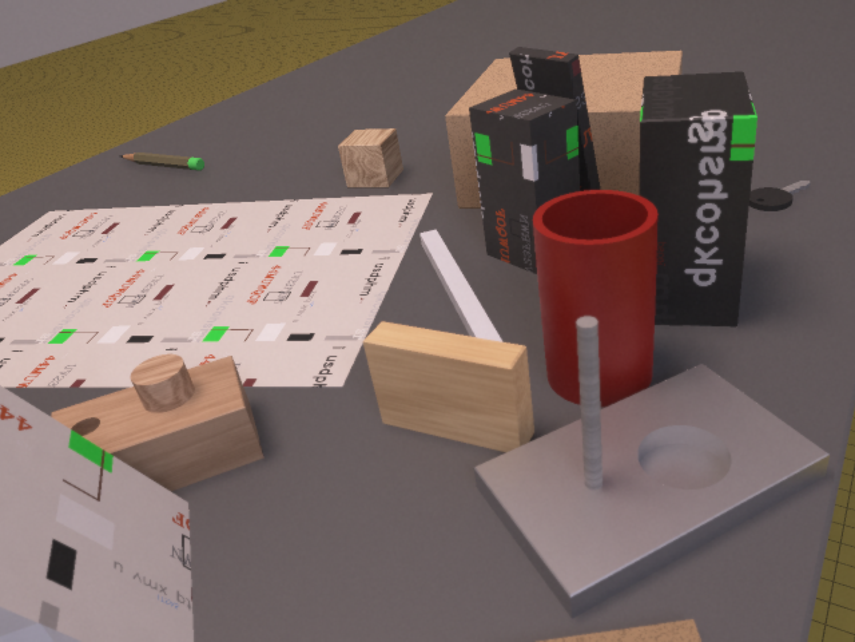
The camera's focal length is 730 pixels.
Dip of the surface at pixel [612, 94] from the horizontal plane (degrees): 0
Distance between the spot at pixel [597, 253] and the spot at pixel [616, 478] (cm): 7.8
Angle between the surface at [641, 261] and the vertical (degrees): 0
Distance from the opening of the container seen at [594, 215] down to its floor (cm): 7.3
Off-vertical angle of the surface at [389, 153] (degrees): 1
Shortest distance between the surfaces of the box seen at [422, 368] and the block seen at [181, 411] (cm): 4.9
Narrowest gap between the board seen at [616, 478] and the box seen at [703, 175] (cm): 4.2
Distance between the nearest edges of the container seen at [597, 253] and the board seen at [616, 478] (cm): 0.7
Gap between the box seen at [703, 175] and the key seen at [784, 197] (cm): 6.5
